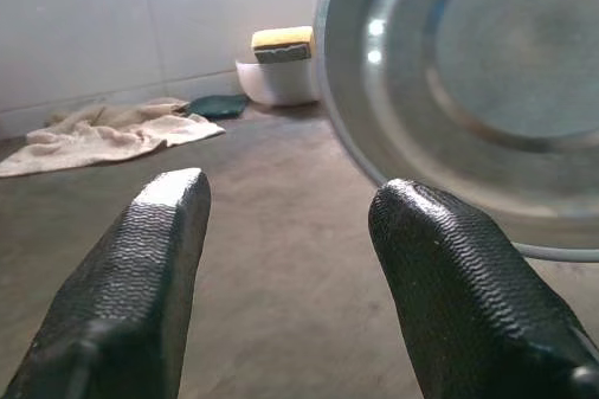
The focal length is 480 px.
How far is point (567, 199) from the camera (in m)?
0.196
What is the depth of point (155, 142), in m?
0.510
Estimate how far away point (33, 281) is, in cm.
29.5
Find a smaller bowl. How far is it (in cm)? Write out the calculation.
Location: (287, 83)
Edge pixels: (276, 63), (278, 106)
Size in pixels = √((278 - 276)² + (106 - 63)²) = 43 px
Real size ≈ 5.2 cm
Depth = focal length · real size / size in pixels = 480 · 5.2 / 43 = 58.0 cm
